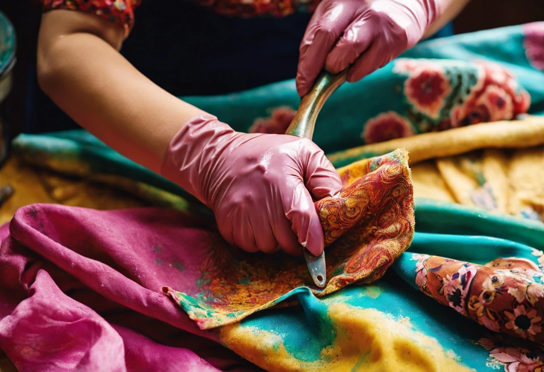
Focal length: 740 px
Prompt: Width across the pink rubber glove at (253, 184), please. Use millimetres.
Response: 112 millimetres

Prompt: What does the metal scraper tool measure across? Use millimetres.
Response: 28 millimetres

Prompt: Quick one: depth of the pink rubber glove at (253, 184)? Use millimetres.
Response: 706 millimetres

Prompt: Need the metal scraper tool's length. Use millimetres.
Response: 217 millimetres

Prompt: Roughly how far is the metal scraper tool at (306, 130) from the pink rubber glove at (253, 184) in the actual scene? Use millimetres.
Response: 90 millimetres

